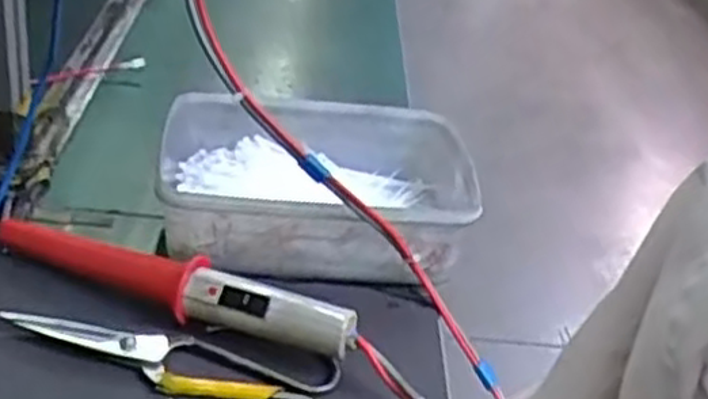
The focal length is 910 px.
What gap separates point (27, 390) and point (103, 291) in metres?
0.084

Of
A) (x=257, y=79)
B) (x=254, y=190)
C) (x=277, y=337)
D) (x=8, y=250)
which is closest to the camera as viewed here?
(x=277, y=337)

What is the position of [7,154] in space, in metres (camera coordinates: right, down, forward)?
(-0.241, -0.031, 0.624)

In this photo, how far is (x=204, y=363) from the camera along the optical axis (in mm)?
546

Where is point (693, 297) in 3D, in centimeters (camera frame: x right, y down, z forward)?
(9.3, 2.7, 25.6)

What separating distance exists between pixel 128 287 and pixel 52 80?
359mm

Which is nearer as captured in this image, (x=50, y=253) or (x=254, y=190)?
(x=50, y=253)

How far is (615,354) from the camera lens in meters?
0.310

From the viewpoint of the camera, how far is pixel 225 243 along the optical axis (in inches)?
23.83

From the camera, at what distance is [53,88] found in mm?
860

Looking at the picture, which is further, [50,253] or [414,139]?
[414,139]

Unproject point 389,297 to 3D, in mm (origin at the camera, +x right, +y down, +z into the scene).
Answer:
(24, 67, 627)

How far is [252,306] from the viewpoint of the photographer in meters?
0.548

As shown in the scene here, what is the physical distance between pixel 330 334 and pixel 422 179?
0.228 meters

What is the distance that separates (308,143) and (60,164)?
0.658 ft

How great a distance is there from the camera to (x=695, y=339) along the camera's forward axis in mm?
252

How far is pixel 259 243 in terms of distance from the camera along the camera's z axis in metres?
0.606

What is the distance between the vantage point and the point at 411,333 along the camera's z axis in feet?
2.087

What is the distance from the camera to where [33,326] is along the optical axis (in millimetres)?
553

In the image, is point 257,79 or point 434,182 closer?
point 434,182

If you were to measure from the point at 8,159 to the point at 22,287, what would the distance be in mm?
98

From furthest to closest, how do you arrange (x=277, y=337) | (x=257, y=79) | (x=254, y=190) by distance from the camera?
(x=257, y=79), (x=254, y=190), (x=277, y=337)

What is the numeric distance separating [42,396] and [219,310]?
0.112 m
